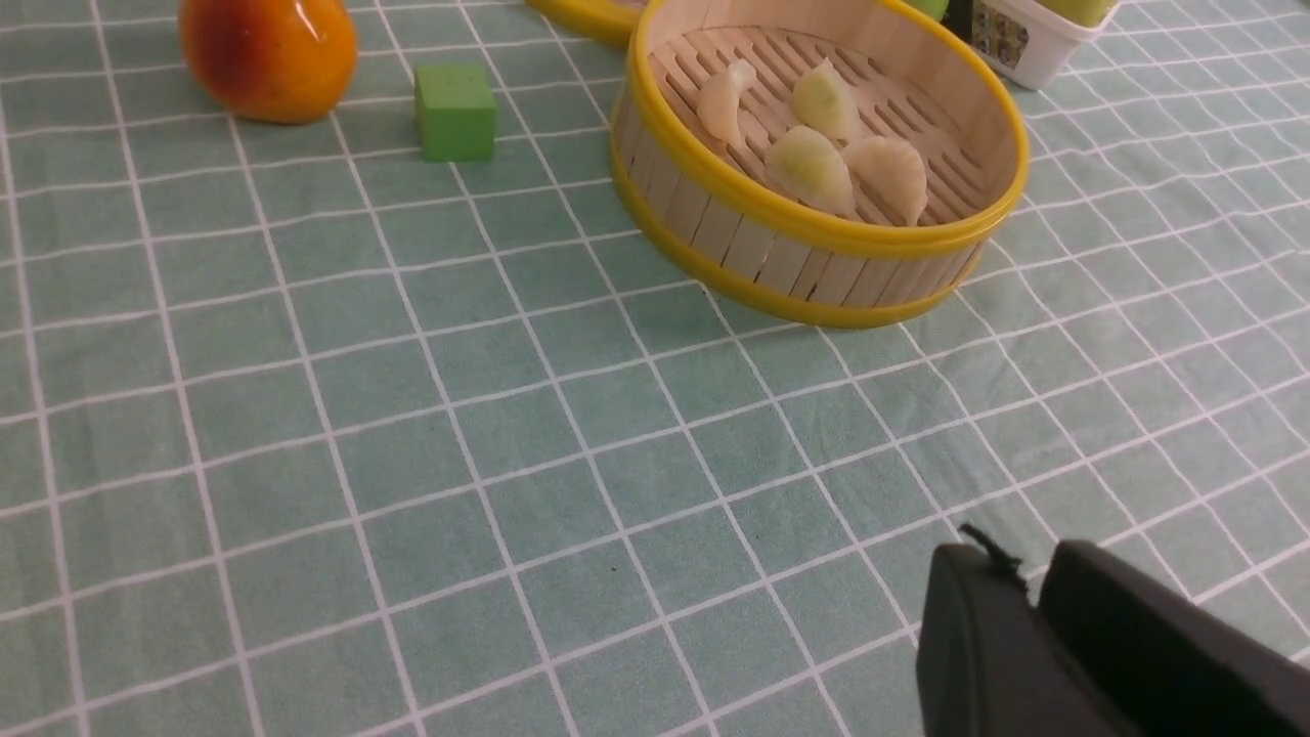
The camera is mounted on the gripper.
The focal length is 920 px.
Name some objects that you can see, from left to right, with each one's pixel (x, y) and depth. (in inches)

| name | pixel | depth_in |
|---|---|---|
| orange pumpkin | [280, 61] | 17.0 |
| green object | [455, 106] | 18.1 |
| round wooden basket | [704, 203] | 17.5 |
| white plastic basket | [1027, 43] | 24.9 |

